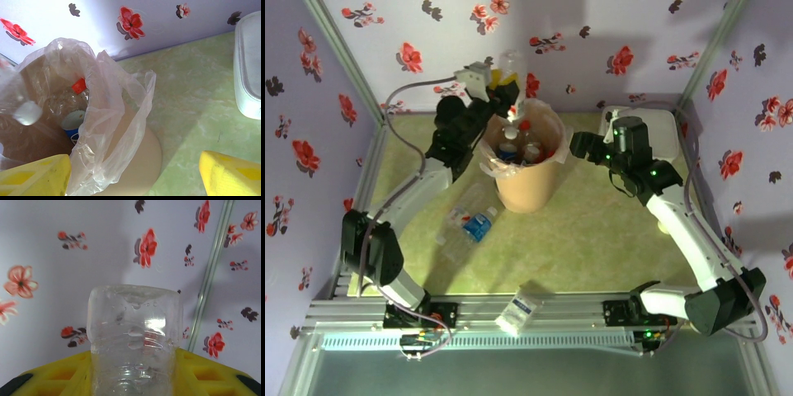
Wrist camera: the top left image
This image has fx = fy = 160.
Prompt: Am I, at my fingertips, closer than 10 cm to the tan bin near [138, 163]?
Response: No.

